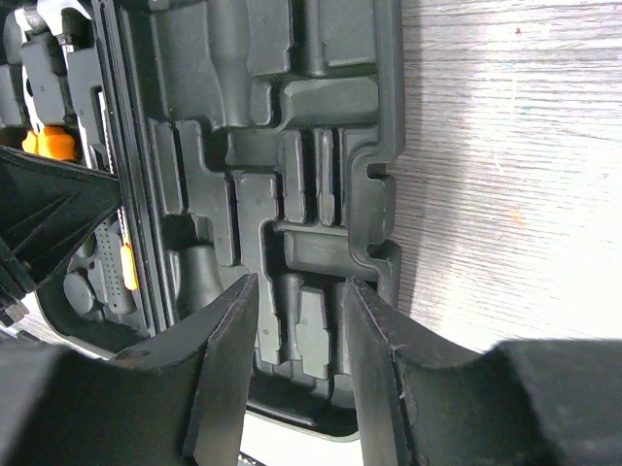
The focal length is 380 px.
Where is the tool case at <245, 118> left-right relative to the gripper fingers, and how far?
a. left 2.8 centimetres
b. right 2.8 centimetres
a.

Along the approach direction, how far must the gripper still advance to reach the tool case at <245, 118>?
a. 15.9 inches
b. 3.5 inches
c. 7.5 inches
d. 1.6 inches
b.

